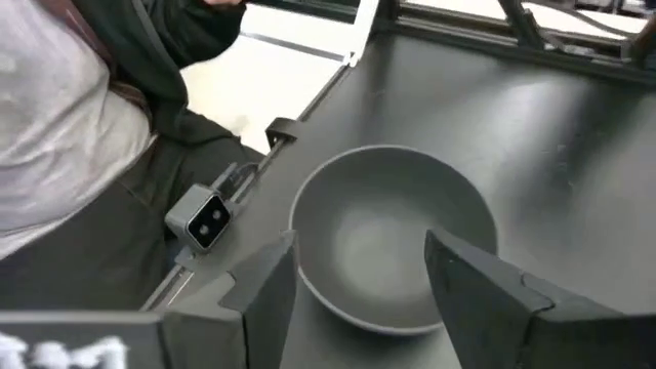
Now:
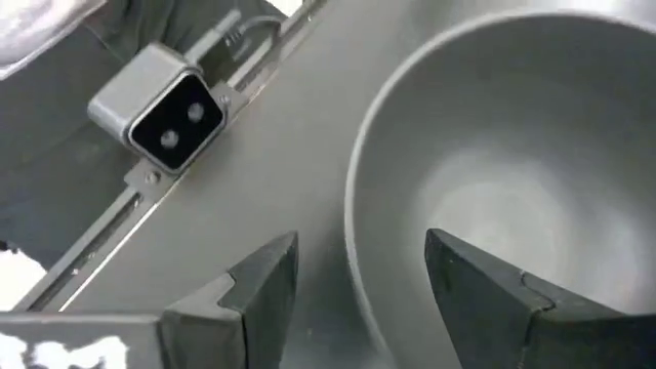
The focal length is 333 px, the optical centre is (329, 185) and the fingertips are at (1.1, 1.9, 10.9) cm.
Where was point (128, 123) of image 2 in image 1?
[187, 221]
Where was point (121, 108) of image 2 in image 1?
[183, 215]
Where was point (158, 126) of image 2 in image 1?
[199, 223]
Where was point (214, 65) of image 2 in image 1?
[225, 190]
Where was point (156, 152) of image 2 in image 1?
[197, 237]
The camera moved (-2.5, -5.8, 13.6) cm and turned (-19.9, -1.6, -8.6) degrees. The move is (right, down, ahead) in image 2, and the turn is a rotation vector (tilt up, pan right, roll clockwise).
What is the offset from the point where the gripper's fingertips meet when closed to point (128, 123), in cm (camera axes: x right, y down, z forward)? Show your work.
In image 1: (187, 221)
Lens distortion: small
Without the rotation = (187, 221) rotated by (19.9, 1.6, 8.6) degrees = (198, 82)
Disparity in x = 198 - 128 = 70 px
Pixels from centre = 198 - 329 = -131 px
Depth = (focal length * move right - pixels from centre * move ahead) / disparity = (333 * (-2.5) - (-131) * 13.6) / 70 = (-832.5 - (-1781.6)) / 70 = 949.1 / 70 = 13.6 cm
Right of the camera = (x - centre x) * depth / focal length = (128 - 329) * 13.6 / 333 = -8.2 cm
Down from the camera = (y - centre y) * depth / focal length = (123 - 185) * 13.6 / 333 = -2.5 cm
From the fingertips = (right, down, depth) - fingertips = (-8.2, -2.5, 13.6) - (1.1, 1.9, 10.9) = (-9.3, -4.4, 2.7) cm
Between the fingers? no
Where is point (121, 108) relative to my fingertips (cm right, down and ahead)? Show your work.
In image 1: (183, 215)
Lens distortion: small
Without the rotation = (183, 215) rotated by (19.9, 1.6, 8.6) degrees = (194, 75)
Disparity in x = 194 - 121 = 73 px
Pixels from centre = 194 - 329 = -135 px
Depth = (focal length * move right - pixels from centre * move ahead) / disparity = (333 * (-2.5) - (-135) * 13.6) / 73 = (-832.5 - (-1836)) / 73 = 1003.5 / 73 = 13.7 cm
Right of the camera = (x - centre x) * depth / focal length = (121 - 329) * 13.7 / 333 = -8.6 cm
Down from the camera = (y - centre y) * depth / focal length = (108 - 185) * 13.7 / 333 = -3.2 cm
From the fingertips = (right, down, depth) - fingertips = (-8.6, -3.2, 13.7) - (1.1, 1.9, 10.9) = (-9.7, -5.1, 2.8) cm
Between the fingers? no
